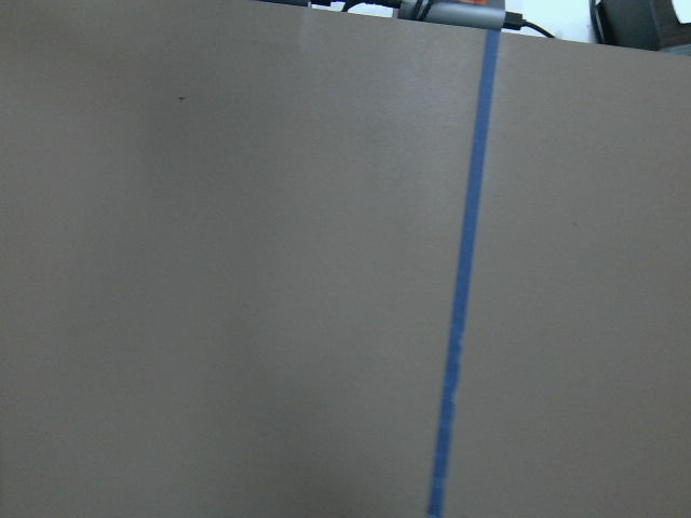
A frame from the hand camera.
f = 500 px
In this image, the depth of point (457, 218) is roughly 35.7 centimeters.
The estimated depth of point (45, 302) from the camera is 34.1 centimeters.
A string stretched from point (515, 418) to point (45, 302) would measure 33.2 centimeters.
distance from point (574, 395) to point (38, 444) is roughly 36.6 centimeters
